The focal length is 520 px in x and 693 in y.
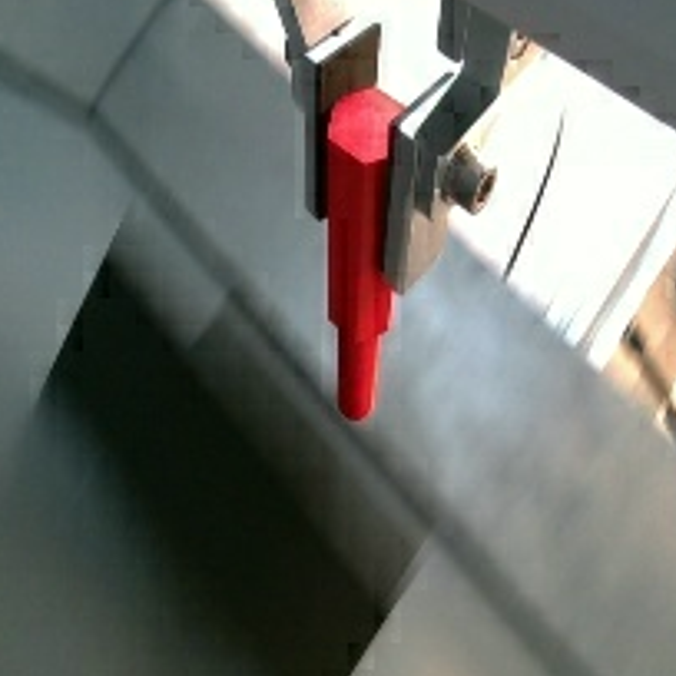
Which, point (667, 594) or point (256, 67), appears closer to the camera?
point (667, 594)

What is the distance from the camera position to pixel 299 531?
142 millimetres

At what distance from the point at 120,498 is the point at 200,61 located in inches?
17.25

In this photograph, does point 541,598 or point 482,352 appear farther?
point 482,352

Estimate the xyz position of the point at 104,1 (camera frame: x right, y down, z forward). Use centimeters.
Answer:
(-21.4, -23.1, 46.8)

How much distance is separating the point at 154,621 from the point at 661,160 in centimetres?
55.8

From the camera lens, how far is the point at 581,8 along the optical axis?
0.211 ft

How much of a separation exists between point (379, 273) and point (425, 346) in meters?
0.282

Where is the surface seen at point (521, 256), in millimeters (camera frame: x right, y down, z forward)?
(189, -63, 533)

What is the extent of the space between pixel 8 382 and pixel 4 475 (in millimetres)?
33

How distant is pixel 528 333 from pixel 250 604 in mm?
358

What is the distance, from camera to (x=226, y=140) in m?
0.477

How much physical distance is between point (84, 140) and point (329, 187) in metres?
0.353

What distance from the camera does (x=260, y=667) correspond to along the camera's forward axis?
0.473ft

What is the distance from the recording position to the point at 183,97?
49.1 centimetres

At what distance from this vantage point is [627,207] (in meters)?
0.511

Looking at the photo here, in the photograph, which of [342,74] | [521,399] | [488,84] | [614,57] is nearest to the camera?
[614,57]

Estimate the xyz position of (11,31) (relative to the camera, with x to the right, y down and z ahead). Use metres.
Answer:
(-0.247, -0.174, 0.386)

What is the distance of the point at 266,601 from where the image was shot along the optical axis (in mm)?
144

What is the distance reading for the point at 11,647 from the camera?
0.351 feet

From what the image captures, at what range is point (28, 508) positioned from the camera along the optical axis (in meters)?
0.133

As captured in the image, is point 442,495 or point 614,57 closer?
point 614,57

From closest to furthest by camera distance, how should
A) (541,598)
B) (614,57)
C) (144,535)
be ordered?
(614,57)
(144,535)
(541,598)
